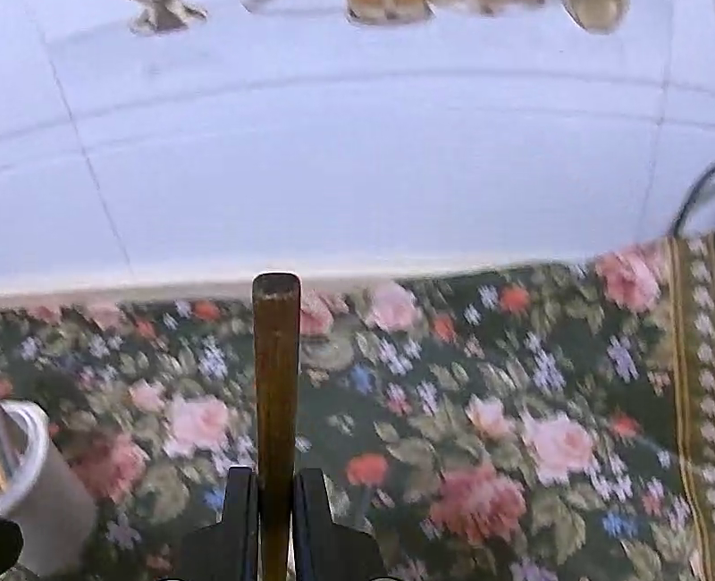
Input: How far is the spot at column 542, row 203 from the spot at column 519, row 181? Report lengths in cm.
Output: About 2.7 cm.
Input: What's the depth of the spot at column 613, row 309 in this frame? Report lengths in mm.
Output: Roughly 361 mm.
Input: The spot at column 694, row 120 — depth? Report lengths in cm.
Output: 35.1 cm or so.
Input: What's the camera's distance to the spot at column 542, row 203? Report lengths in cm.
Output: It's 41.1 cm away.
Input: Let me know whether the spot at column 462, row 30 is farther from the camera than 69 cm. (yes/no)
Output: no
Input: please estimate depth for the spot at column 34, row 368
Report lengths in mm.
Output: About 448 mm from the camera.
